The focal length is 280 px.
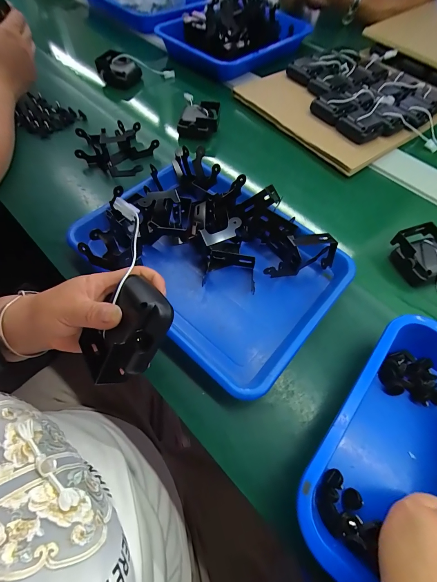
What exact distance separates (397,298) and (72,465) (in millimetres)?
439

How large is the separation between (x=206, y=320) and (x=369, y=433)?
0.711 ft

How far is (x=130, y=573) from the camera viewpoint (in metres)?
0.205

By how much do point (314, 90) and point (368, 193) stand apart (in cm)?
30.7

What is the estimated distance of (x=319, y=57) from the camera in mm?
640

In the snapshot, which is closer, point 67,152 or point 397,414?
point 397,414

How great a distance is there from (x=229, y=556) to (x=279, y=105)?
85.5cm

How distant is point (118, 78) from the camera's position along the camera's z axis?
26.63 inches

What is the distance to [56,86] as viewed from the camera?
734mm

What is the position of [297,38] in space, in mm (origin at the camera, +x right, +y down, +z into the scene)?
(198, -631, 699)

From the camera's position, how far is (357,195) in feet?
1.604

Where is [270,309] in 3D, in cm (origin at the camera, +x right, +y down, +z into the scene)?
(6.7, 2.5, 36.4)

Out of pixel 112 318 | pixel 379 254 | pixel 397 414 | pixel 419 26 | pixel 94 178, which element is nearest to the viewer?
pixel 112 318

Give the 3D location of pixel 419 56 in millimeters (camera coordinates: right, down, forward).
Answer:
(478, -559, 665)

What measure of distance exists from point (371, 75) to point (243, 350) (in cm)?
70.6

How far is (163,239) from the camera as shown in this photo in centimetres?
40.4

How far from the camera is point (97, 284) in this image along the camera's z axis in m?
0.255

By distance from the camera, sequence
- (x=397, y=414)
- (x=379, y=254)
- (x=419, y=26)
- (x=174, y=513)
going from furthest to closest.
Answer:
(x=419, y=26) > (x=379, y=254) > (x=174, y=513) > (x=397, y=414)

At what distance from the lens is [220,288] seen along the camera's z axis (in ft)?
1.242

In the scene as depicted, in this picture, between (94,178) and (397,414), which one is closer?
(397,414)

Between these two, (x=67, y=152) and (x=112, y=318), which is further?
(x=67, y=152)

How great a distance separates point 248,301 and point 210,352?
86 mm

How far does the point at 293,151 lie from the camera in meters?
0.538
